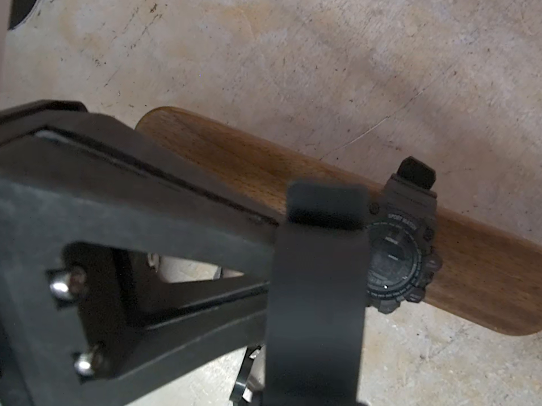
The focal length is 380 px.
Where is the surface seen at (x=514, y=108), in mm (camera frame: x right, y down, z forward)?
(184, -65, 281)

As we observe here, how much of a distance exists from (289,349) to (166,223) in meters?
0.04

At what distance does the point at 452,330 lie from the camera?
0.876ft

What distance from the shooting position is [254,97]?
31.8 cm

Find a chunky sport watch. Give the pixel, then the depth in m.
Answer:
(397, 261), 0.186 m

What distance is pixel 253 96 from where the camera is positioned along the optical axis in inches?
12.53

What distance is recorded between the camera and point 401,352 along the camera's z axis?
271 mm

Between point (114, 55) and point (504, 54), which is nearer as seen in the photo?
point (504, 54)

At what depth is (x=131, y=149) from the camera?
10.0 centimetres

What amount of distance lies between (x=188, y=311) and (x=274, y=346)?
44 mm

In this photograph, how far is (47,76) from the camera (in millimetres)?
354

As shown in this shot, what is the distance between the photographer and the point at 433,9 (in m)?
0.30

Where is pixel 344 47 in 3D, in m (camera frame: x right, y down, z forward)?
(0.059, -0.113, 0.310)

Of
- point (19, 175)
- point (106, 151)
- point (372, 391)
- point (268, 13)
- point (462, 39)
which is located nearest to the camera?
point (19, 175)

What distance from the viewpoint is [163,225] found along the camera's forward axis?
3.27 inches

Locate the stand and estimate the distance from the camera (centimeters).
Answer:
[488,272], 19.2 centimeters

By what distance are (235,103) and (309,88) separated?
60 millimetres

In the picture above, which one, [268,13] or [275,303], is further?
[268,13]
